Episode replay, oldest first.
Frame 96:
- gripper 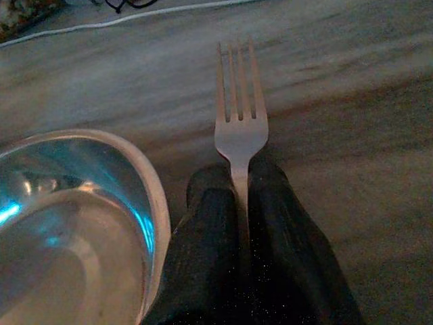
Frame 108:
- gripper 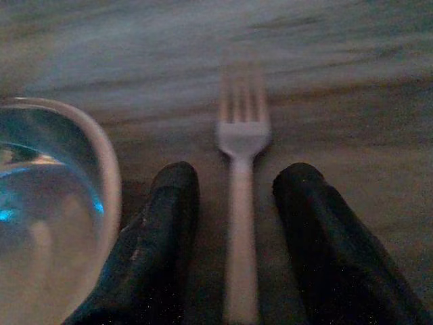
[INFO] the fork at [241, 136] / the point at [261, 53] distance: 2.5 in.
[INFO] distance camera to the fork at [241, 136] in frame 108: 4.5 in.
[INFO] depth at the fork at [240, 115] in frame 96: 5.0 in.
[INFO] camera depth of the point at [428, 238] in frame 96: 3.2 in.
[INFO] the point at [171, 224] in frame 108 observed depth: 2.6 in.
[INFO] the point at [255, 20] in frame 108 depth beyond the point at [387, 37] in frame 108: 1.3 in.
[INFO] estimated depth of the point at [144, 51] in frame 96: 8.7 in.
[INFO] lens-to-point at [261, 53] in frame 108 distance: 6.0 in.
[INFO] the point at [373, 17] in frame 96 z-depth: 6.4 in.
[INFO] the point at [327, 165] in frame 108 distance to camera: 3.9 in.
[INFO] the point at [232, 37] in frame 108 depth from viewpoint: 6.5 in.
